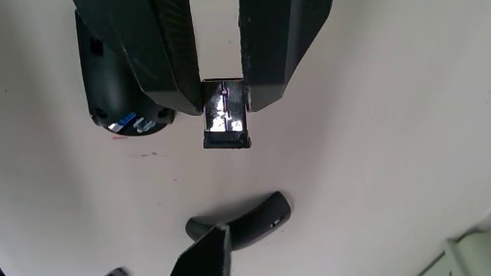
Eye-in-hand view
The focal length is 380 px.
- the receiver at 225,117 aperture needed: 1.1 centimeters
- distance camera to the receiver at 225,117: 9.8 centimeters
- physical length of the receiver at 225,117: 1.9 centimeters
